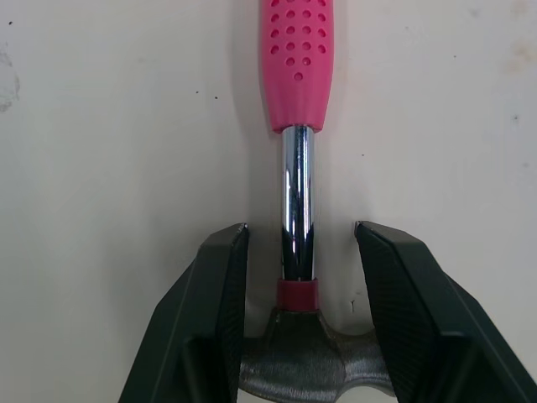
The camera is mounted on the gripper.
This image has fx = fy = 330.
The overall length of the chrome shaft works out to 44 millimeters.
